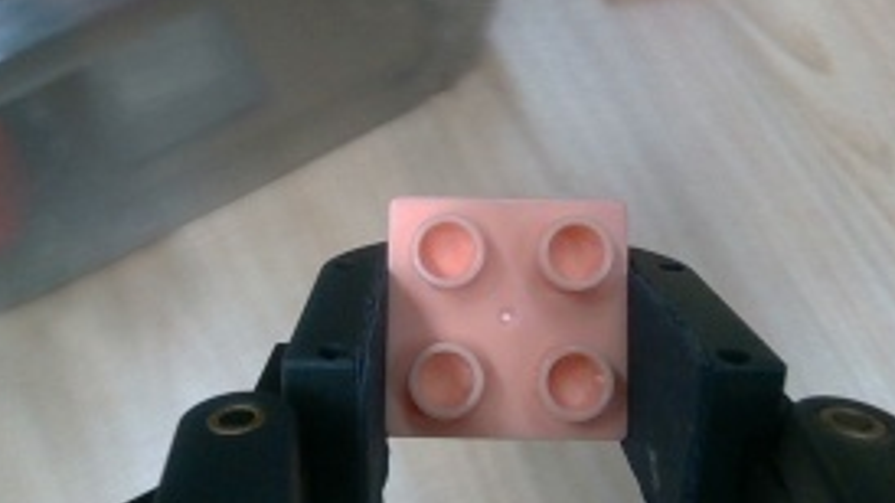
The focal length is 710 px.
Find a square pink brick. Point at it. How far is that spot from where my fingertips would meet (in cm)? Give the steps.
Where the fingertips would meet: at (486, 314), depth ≈ 11.2 cm
Square pink brick: at (504, 266), depth ≈ 10.4 cm
Ahead = object depth - fingertip depth = 10.4 - 11.2 = -0.8 cm
Right of the fingertips ≈ 0.2 cm
Down from the fingertips ≈ -0.8 cm
Total distance = sqrt(ahead^2 + right^2 + down^2) = sqrt((-0.8)^2 + 0.2^2 + (-0.8)^2) = 1.1 cm
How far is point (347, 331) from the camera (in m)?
0.081
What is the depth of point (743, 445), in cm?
7.5
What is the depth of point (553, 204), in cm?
10.4
